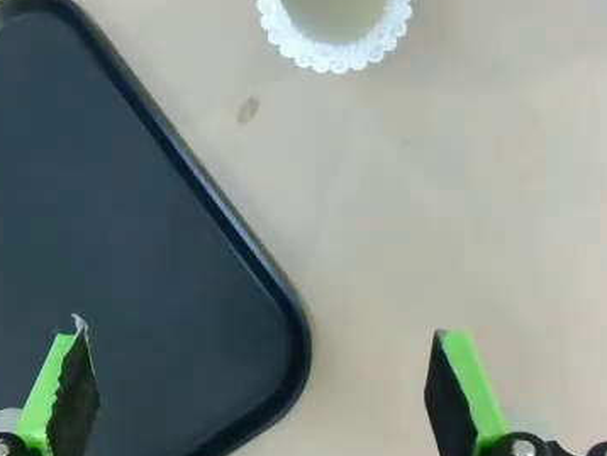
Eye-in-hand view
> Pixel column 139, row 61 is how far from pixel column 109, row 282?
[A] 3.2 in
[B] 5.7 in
B
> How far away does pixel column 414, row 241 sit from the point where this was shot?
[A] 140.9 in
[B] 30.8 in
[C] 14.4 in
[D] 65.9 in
C
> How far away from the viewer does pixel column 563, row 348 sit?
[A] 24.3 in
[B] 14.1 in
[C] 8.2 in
B
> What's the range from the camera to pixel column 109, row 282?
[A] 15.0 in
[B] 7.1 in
A
